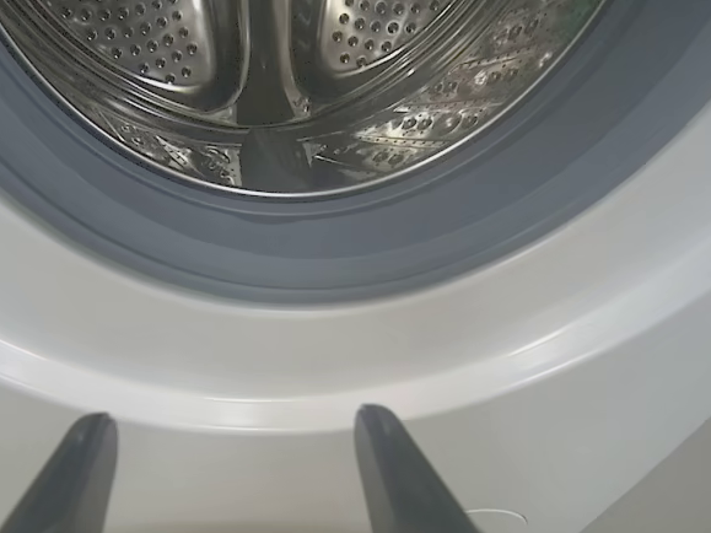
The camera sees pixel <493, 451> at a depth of 38.5 cm.
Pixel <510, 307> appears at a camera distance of 33.4 cm.
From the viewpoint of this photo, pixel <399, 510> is 7.9 cm away.
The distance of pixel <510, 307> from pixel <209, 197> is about 16.6 cm.
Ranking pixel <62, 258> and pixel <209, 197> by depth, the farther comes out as pixel <209, 197>.
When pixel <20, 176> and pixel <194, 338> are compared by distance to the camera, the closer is pixel <20, 176>.
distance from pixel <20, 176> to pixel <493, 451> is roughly 30.9 cm
